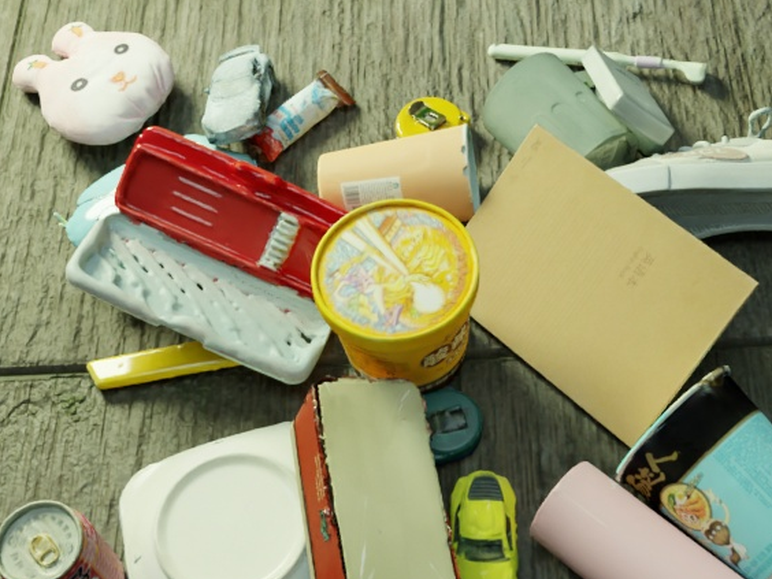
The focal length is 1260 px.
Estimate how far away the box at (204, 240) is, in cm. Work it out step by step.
Edge pixels: (94, 224), (332, 334)
Real size across the view ~ 20.2 cm
Size in pixels = sqrt((332 - 94)**2 + (334 - 224)**2) = 262 px
Distance from the camera = focal length * real size / size in pixels = 1260 * 20.2 / 262 = 97.1 cm
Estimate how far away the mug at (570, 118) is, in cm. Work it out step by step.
Edge pixels: (515, 62), (618, 166)
Real size across the view ~ 11.9 cm
Size in pixels = sqrt((618 - 515)**2 + (166 - 62)**2) = 146 px
Distance from the camera = focal length * real size / size in pixels = 1260 * 11.9 / 146 = 102.7 cm
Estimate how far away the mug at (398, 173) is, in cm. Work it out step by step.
Edge pixels: (317, 191), (476, 171)
Real size across the view ~ 12.9 cm
Size in pixels = sqrt((476 - 317)**2 + (191 - 171)**2) = 160 px
Distance from the camera = focal length * real size / size in pixels = 1260 * 12.9 / 160 = 101.6 cm
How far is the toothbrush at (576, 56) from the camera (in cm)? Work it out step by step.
Edge pixels: (487, 48), (707, 74)
Real size across the view ~ 19.3 cm
Size in pixels = sqrt((707 - 487)**2 + (74 - 48)**2) = 222 px
Distance from the camera = focal length * real size / size in pixels = 1260 * 19.3 / 222 = 109.5 cm
